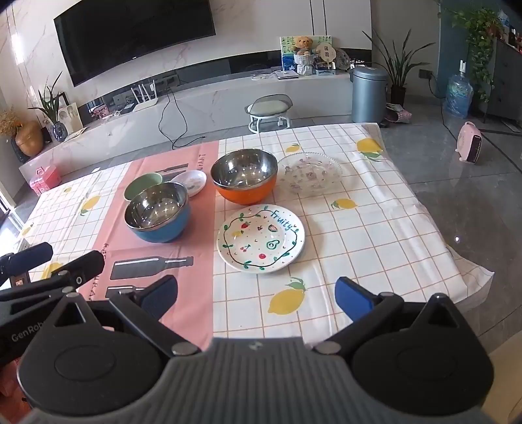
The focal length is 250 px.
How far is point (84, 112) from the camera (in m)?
1.608
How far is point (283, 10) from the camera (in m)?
1.231
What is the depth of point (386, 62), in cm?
140.9
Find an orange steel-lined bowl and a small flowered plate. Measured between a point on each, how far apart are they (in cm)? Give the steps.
Orange steel-lined bowl: pixel (243, 175), depth ≈ 47.8 cm
Small flowered plate: pixel (261, 237), depth ≈ 41.4 cm
Difference in the image plane ≈ 12.1 cm
Depth difference = 47.8 - 41.4 = 6.4 cm
Distance = √(difference in the image plane² + depth difference²) = √(12.1² + 6.4²) = 13.7 cm
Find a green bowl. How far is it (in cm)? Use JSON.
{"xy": [136, 186], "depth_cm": 51.7}
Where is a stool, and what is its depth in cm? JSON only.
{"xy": [270, 106], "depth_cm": 131.2}
